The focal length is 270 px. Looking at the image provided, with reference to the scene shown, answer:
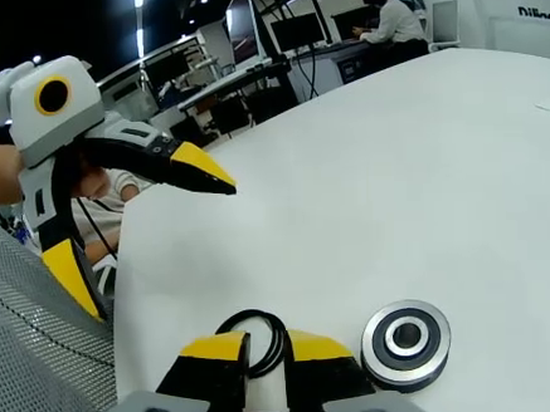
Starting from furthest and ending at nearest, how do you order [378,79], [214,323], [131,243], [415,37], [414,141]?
[415,37] > [378,79] > [131,243] > [414,141] > [214,323]

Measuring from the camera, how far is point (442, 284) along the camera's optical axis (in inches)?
4.95

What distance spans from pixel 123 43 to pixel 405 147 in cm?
518.1

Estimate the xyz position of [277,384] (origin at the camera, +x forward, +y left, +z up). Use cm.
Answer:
(11.5, -0.3, -9.2)

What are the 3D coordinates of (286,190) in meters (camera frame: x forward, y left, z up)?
(0.278, -0.012, 0.016)

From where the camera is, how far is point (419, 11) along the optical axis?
4.877 feet

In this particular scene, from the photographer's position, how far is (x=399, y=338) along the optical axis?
0.322 feet

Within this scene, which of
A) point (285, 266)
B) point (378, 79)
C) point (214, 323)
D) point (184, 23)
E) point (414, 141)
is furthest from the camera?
point (184, 23)

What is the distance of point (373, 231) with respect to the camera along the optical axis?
0.183 meters

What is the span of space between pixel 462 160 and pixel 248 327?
0.235 m

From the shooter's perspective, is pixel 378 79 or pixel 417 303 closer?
pixel 417 303

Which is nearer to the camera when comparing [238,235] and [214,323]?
[214,323]

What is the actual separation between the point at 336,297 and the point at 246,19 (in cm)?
74.4

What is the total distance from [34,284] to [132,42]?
5240mm

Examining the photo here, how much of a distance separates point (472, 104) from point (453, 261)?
0.994ft

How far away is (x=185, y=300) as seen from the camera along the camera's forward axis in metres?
0.191

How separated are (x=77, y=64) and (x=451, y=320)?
28.1 centimetres

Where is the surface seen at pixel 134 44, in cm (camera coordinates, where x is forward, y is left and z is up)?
(377.5, 256.2, 303.6)

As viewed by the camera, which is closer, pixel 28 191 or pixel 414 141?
pixel 28 191

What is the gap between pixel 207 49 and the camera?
14.779 feet

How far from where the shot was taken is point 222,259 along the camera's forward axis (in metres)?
0.220

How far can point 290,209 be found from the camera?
246mm

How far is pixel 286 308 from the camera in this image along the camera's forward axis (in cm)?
15.7
